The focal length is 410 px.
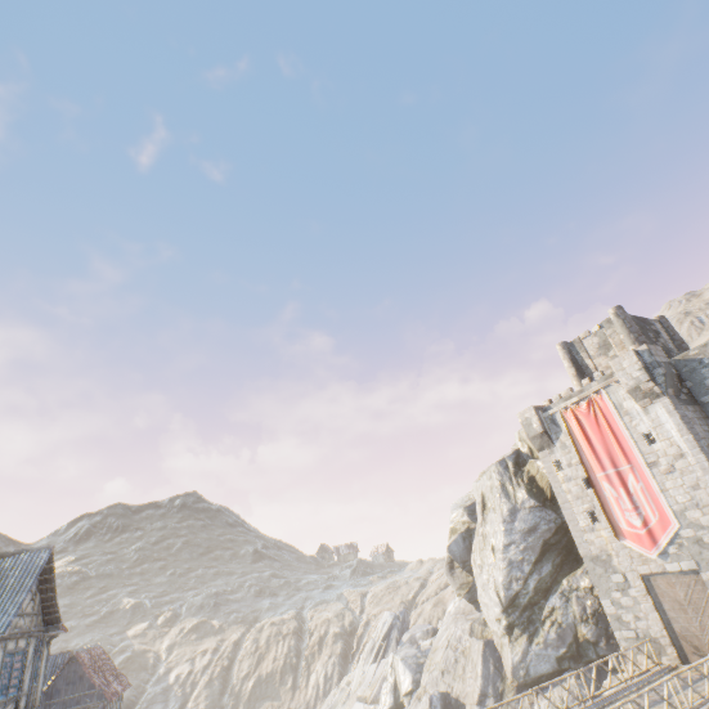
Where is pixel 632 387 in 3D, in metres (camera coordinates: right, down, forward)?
(15.56, 1.85, 23.39)

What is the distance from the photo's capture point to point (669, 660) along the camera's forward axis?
70.9 feet

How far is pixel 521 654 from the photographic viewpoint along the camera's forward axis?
28.2 meters

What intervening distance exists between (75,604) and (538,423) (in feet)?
308

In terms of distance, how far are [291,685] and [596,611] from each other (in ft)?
138

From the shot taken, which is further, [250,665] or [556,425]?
[250,665]

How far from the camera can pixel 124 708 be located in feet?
165

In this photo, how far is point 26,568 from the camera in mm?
16744

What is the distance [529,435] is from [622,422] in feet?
20.2

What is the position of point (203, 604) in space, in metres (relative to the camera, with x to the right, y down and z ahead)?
(-27.81, 45.93, 77.05)

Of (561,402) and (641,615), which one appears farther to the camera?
(561,402)

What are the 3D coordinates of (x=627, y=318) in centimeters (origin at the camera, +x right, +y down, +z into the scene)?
(1915, -255, 2915)

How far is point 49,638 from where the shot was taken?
20.8 meters

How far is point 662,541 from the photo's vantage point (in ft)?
72.4

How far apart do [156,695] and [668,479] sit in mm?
61940

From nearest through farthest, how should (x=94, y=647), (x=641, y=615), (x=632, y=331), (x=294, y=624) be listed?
(x=641, y=615), (x=632, y=331), (x=94, y=647), (x=294, y=624)

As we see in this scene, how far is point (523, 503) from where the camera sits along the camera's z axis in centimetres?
3064

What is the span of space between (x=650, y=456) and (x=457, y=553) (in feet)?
69.8

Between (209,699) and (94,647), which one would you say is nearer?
(94,647)

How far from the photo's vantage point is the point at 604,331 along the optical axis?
30.7 metres

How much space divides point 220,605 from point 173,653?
15.3m

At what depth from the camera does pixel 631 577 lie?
76.7 feet

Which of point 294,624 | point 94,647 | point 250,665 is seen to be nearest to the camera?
point 94,647
